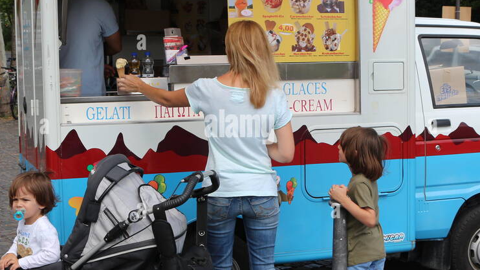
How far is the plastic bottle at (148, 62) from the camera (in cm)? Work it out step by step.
Edges: (147, 51), (147, 77)
Physical size ≈ 17.7 cm
Size in pixels = 77 − 51 = 26 px
Focal length ≈ 810 px
Depth = focal length × physical size / size in pixels = 810 × 17.7 / 26 = 551.4 cm
